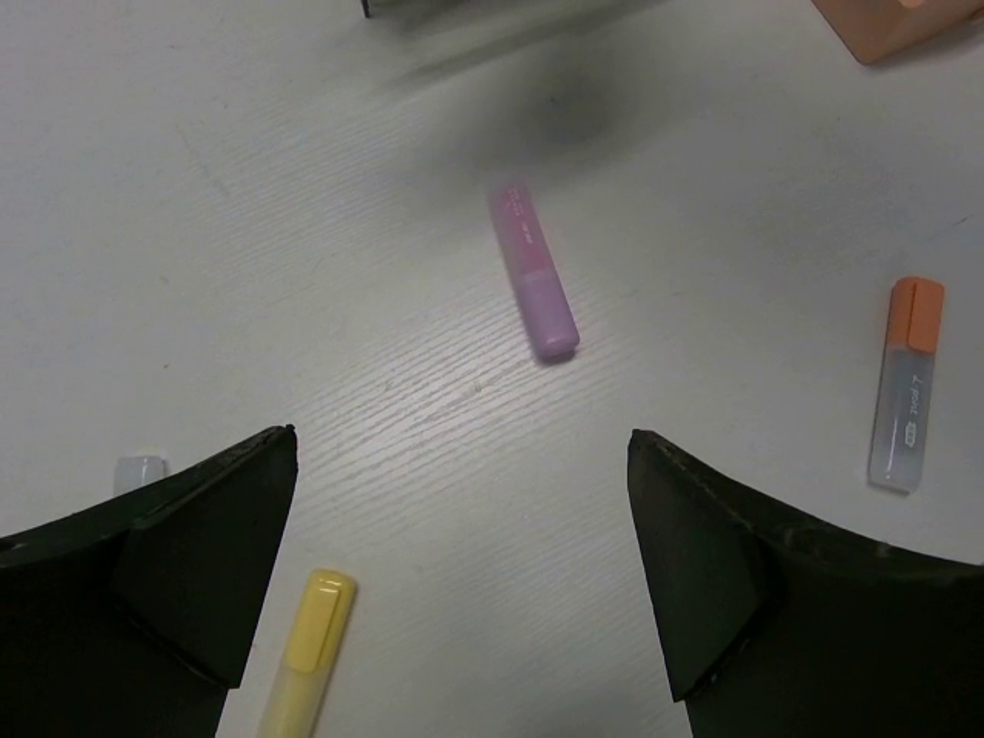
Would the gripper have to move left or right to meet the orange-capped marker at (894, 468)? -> Right.
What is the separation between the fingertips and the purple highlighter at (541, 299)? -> Around 186 mm.
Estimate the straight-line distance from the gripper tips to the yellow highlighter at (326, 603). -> Around 178 mm.
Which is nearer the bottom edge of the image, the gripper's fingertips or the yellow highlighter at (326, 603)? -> The yellow highlighter at (326, 603).
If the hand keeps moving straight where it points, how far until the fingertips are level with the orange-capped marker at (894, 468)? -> Around 76 mm.
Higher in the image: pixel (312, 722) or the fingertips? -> The fingertips.
